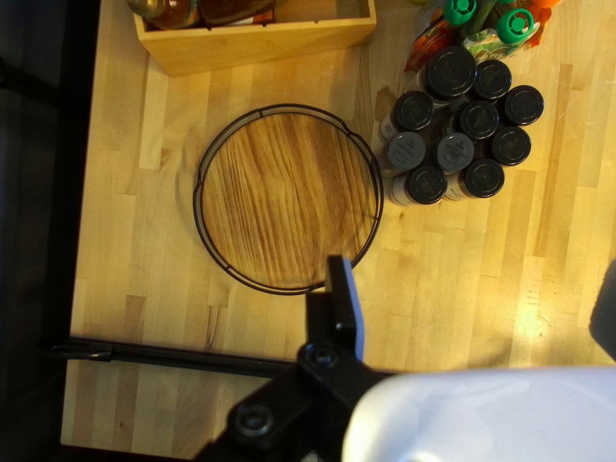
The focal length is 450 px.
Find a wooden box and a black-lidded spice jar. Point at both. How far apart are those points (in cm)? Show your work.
Wooden box: pixel (317, 26), depth ≈ 51.8 cm
Black-lidded spice jar: pixel (408, 117), depth ≈ 49.6 cm
Gap across the image ≈ 14.9 cm
Depth gap = 51.8 - 49.6 = 2.2 cm
Distance = sqrt(gap across the image^2 + depth gap^2) = sqrt(14.9^2 + 2.2^2) = 15.1 cm
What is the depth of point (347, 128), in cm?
57.4
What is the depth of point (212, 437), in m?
0.63
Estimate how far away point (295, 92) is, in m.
0.60
